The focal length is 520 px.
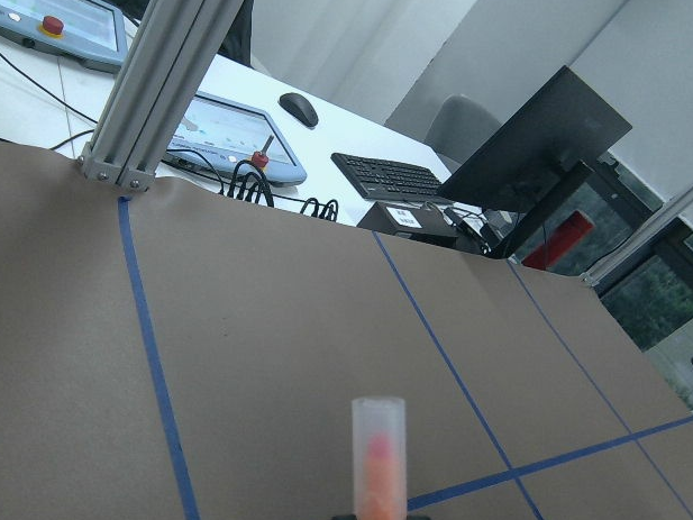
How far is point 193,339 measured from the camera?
402 millimetres

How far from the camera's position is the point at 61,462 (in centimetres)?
28.3

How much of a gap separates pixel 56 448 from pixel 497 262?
869 millimetres

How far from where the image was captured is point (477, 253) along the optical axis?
1173 millimetres

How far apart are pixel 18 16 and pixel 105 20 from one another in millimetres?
177

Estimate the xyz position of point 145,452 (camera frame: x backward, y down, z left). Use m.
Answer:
(-0.316, 0.117, 0.123)

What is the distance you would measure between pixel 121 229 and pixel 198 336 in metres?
0.116

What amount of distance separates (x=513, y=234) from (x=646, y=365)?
41.3 cm

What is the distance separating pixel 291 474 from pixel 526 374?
47.0 centimetres

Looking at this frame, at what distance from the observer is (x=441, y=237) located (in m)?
1.065

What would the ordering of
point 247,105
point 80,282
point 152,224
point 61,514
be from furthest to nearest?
point 247,105 → point 152,224 → point 80,282 → point 61,514

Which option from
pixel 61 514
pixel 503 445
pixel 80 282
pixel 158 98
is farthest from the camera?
pixel 503 445

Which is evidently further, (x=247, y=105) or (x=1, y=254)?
(x=247, y=105)

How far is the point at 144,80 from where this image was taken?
0.485 m

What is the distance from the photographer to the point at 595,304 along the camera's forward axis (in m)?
1.269

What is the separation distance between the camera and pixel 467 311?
76.5cm

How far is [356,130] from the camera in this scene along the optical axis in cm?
144.3

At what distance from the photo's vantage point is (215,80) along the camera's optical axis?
106.8cm

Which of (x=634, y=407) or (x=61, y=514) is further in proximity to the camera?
(x=634, y=407)

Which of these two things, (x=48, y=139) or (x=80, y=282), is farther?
(x=48, y=139)

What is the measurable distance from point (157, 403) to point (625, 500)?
61.6 centimetres

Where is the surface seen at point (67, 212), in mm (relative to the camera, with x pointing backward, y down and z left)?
(-413, -37, 221)

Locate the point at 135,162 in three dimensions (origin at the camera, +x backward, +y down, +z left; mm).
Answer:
(-517, -97, 209)
